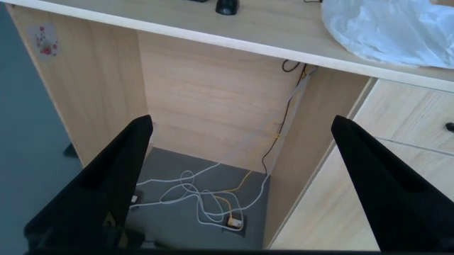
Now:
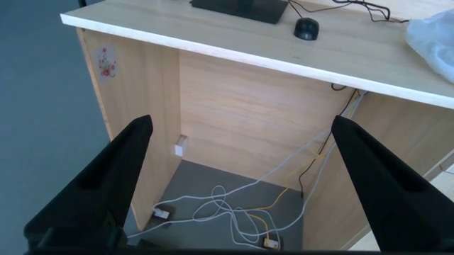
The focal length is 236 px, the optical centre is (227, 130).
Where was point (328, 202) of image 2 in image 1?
[282, 180]
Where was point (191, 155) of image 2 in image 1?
[160, 142]
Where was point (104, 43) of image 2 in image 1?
[40, 21]
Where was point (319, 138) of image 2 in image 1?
[277, 120]
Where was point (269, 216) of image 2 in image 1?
[235, 197]
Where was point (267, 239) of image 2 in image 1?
[231, 218]
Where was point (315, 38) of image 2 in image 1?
[234, 13]
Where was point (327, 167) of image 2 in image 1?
[284, 147]
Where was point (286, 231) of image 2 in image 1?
[248, 210]
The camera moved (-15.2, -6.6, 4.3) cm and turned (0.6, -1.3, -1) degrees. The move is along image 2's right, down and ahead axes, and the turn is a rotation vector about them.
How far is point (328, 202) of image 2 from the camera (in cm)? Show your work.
Same point in image 1: (282, 180)
Lens distortion: small
With the camera's turn undone = (282, 180) rotated by (-0.6, 1.3, 1) degrees = (287, 184)
Shift in x = 287 - 328 = -41 px
Pixels from centre = 287 - 227 = 60 px
Depth = (focal length * move right - pixels from centre * move ahead) / shift = (236 * (-15.2) - 60 * 4.3) / (-41) = (-3587.2 - 258) / (-41) = -3845.2 / (-41) = 93.8 cm
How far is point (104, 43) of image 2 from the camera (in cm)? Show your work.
Same point in image 1: (40, 21)
Lens distortion: small
With the camera's turn undone = (40, 21) rotated by (-0.6, 1.3, 1) degrees = (51, 23)
Shift in x = 51 - 104 = -53 px
Pixels from centre = 51 - 227 = -176 px
Depth = (focal length * move right - pixels from centre * move ahead) / shift = (236 * (-15.2) - (-176) * 4.3) / (-53) = (-3587.2 - (-756.8)) / (-53) = -2830.4 / (-53) = 53.4 cm
